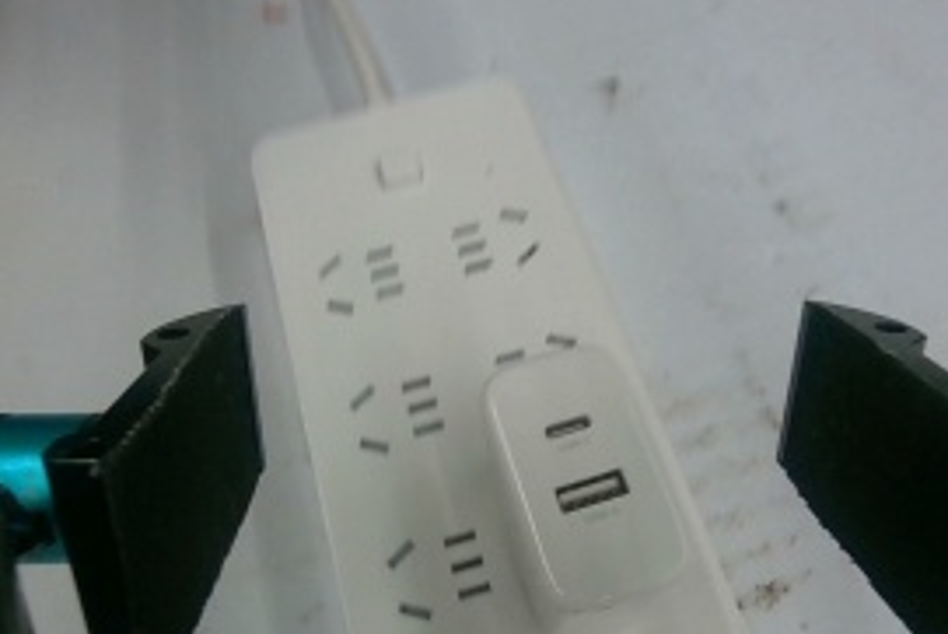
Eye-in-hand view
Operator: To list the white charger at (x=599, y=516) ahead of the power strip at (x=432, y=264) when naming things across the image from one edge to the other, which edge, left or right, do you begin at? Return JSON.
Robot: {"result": "right"}
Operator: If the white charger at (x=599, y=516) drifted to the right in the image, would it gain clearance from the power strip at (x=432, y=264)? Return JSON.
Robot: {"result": "yes"}
